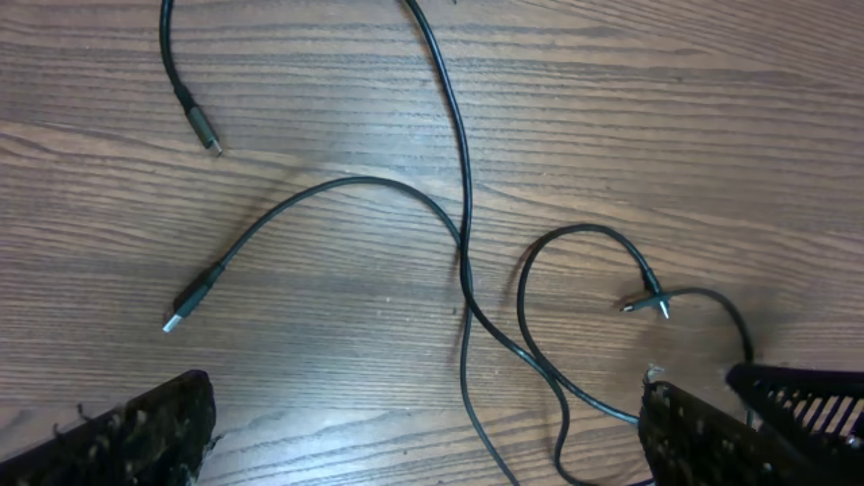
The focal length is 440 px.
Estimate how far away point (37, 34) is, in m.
0.23
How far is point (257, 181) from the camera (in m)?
0.27
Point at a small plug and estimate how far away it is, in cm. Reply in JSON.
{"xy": [193, 294], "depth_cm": 25.1}
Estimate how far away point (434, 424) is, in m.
0.31
